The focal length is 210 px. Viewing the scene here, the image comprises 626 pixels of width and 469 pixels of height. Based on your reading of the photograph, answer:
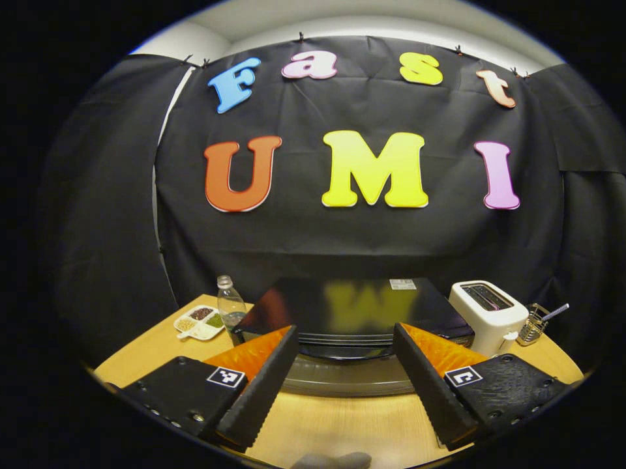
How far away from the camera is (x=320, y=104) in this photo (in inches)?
22.77

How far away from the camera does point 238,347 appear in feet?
0.346

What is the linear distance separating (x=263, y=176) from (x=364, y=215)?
344mm

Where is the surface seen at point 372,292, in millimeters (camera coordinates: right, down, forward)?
(98, 112, 330)

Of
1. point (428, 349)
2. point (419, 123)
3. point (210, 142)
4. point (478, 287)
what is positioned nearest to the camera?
point (428, 349)

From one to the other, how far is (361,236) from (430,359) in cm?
52.1

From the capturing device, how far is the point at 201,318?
47.9 centimetres

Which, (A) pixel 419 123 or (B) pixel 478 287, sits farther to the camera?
(A) pixel 419 123

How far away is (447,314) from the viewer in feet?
0.732

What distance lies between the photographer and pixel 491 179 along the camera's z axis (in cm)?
47.6

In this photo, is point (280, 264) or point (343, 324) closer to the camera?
point (343, 324)

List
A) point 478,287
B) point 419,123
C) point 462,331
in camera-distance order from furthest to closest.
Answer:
point 419,123, point 478,287, point 462,331

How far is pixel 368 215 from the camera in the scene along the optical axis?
0.581 meters

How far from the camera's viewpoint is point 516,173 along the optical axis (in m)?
0.437

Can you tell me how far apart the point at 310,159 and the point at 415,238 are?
415 mm

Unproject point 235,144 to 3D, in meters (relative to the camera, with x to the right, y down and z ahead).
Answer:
(-0.285, -0.354, 0.638)

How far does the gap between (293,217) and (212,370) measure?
1.865ft

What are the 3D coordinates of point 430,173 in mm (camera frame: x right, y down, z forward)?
(351, -219, 541)

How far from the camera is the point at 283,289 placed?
1.204 ft

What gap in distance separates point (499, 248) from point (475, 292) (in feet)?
1.158

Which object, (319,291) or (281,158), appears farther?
(281,158)

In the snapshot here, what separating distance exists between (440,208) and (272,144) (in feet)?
1.903

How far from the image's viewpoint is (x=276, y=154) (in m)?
0.618
